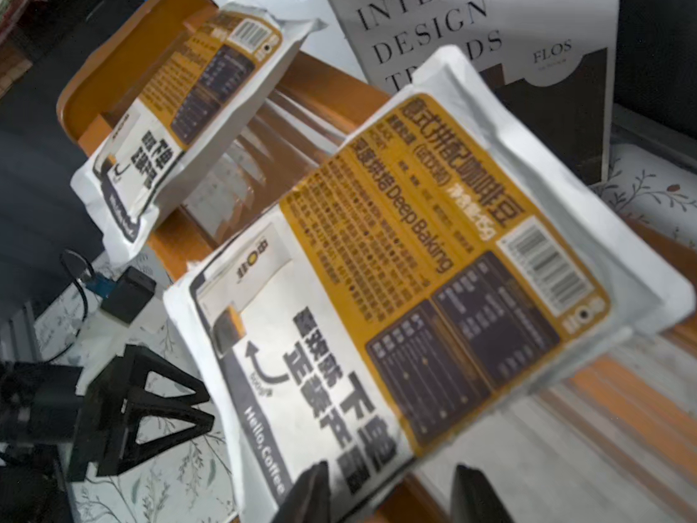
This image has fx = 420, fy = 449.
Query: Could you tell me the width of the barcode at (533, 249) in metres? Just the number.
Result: 0.010
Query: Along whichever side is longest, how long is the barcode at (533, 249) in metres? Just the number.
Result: 0.020
